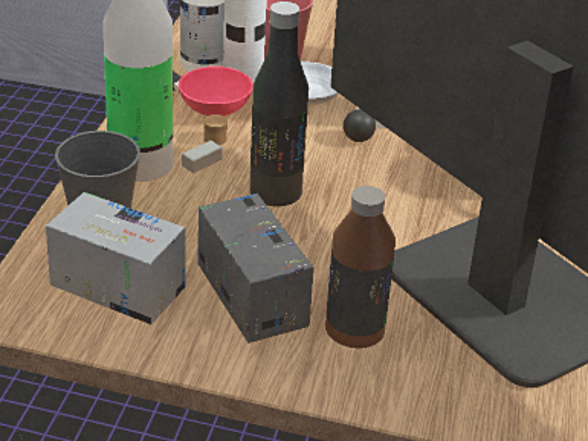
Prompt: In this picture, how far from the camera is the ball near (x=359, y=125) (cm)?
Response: Around 139.7 centimetres.

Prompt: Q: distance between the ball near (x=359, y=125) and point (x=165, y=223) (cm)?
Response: Around 34.4 centimetres.

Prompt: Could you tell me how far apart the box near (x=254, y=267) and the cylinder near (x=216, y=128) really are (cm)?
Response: Around 33.0 centimetres.

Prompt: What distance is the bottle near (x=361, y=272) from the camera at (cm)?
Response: Around 107.7 centimetres.

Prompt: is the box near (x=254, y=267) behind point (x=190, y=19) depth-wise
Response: No.

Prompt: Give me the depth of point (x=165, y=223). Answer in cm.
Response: Around 114.5 centimetres.

